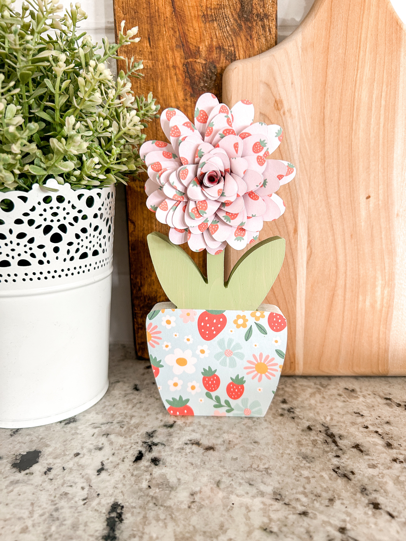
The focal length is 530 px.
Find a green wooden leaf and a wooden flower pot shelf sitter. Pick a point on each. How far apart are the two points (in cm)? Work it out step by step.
Green wooden leaf: at (263, 276), depth ≈ 31.3 cm
Wooden flower pot shelf sitter: at (213, 218), depth ≈ 30.0 cm
Difference in the image plane ≈ 4.4 cm
Depth difference = 31.3 - 30.0 = 1.3 cm
Straight-line distance = √(difference in the image plane² + depth difference²) = √(4.4² + 1.3²) = 4.6 cm
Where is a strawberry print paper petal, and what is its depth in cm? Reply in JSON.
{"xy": [204, 111], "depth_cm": 29.7}
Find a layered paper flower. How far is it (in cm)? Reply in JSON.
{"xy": [215, 175], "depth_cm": 28.9}
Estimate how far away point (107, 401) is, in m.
0.346
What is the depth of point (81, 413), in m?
0.332
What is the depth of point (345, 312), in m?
0.365
